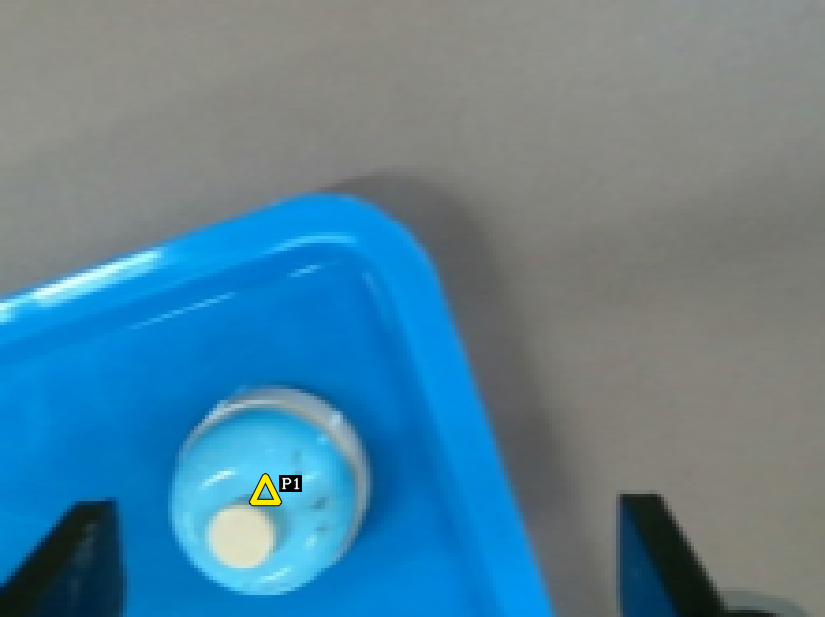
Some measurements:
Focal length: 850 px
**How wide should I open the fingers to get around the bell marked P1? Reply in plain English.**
The width across the bell marked P1 works out to 6 cm.

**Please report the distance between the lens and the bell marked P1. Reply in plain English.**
The estimated depth of the bell marked P1 from the camera is 26 cm.

